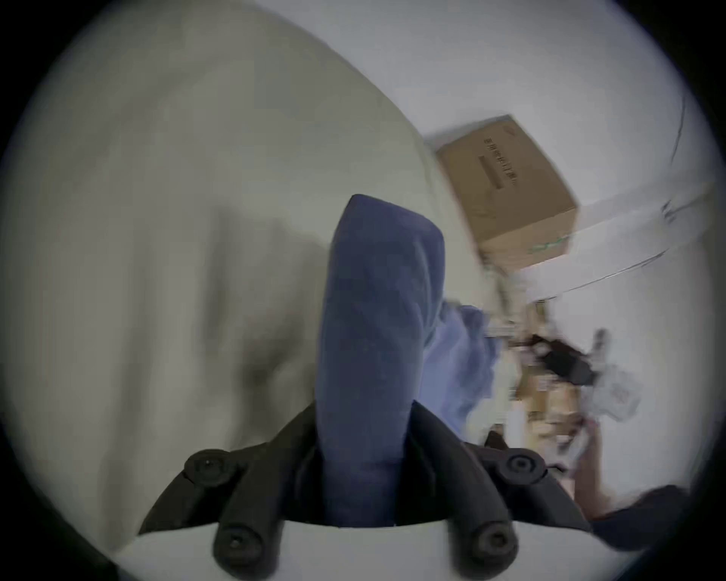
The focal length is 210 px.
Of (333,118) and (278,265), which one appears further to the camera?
(333,118)

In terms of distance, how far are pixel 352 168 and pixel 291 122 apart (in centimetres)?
9.6

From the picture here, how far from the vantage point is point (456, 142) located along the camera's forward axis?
0.869m

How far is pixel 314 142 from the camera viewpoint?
0.201 metres

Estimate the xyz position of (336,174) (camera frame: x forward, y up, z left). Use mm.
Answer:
(213, 128, 29)

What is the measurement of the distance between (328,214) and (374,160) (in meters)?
0.188

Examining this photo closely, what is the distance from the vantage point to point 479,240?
0.748 metres

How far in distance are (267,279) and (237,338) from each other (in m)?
0.042

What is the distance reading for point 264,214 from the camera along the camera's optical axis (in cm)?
13.6

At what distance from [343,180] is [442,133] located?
1017 millimetres

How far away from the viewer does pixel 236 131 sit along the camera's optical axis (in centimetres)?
12.6

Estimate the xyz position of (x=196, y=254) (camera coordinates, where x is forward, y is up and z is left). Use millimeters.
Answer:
(95, 21, 93)

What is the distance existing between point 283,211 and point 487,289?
2.366ft

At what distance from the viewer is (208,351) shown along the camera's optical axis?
0.294ft

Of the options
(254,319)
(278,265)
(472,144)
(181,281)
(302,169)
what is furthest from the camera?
(472,144)

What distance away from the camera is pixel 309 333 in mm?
139

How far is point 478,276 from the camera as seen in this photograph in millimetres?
680

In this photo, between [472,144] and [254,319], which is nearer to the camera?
[254,319]

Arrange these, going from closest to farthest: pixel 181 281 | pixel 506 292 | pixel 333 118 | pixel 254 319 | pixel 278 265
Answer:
pixel 181 281
pixel 254 319
pixel 278 265
pixel 333 118
pixel 506 292

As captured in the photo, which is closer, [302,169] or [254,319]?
[254,319]

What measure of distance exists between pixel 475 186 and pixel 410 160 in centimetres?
48.1

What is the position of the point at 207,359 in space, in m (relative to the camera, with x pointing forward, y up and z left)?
(0.088, -0.035, 0.080)

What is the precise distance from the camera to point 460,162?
0.844 m
